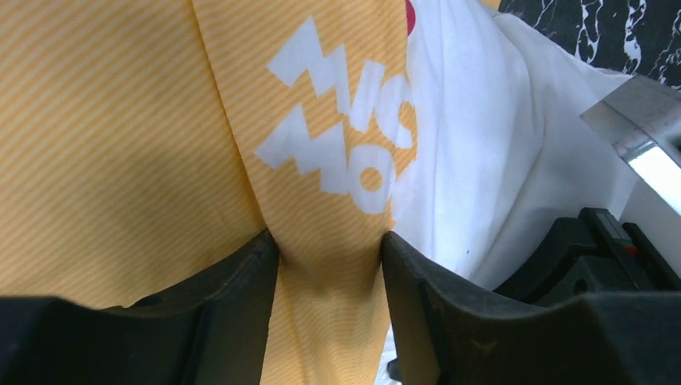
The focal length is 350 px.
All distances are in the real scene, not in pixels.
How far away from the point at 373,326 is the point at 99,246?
10.9 centimetres

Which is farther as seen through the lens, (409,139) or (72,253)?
(409,139)

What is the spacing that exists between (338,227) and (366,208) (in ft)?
0.042

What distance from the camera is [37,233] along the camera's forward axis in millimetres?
103

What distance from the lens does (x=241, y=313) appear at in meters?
0.088

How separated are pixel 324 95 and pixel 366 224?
0.049 m

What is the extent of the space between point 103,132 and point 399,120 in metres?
0.099

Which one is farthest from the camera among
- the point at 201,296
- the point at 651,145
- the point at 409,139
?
the point at 409,139

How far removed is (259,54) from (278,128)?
2.3cm

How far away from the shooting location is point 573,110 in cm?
18.2

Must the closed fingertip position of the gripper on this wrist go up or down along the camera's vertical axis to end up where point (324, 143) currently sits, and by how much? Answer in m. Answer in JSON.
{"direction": "up", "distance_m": 0.036}

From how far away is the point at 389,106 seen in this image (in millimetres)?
128

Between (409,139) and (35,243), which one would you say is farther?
(409,139)

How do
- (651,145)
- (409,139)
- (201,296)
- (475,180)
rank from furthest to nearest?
1. (475,180)
2. (409,139)
3. (651,145)
4. (201,296)

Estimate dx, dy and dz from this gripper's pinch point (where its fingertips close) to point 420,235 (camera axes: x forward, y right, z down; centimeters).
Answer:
(0.3, 4.0, 0.0)

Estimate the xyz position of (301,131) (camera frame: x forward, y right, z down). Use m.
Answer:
(0.116, -0.011, -0.022)

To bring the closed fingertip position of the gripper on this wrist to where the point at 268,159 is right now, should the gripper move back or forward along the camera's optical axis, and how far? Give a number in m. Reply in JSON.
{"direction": "back", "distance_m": 0.034}

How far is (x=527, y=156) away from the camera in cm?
18.1

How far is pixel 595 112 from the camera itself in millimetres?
130

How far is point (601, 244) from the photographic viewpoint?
14.4 cm

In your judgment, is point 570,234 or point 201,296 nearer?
point 201,296

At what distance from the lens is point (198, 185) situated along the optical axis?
0.115 meters

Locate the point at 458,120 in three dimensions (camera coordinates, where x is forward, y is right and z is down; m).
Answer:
(0.161, 0.058, -0.035)

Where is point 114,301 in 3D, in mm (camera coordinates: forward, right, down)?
(119, -76, 37)

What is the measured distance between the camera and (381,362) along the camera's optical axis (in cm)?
17.7

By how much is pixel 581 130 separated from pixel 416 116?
0.340ft

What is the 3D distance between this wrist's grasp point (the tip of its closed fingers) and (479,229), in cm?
7.6
